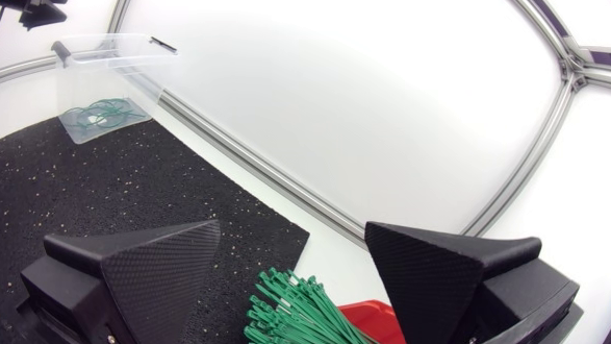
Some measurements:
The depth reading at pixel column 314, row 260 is 45 cm.
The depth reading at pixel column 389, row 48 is 43 cm.
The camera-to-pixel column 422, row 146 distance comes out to 49 cm.
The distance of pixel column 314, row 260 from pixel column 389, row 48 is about 46 cm.
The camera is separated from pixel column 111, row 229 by 25 cm.
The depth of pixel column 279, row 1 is 44 cm.
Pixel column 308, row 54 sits 48 cm from the camera.
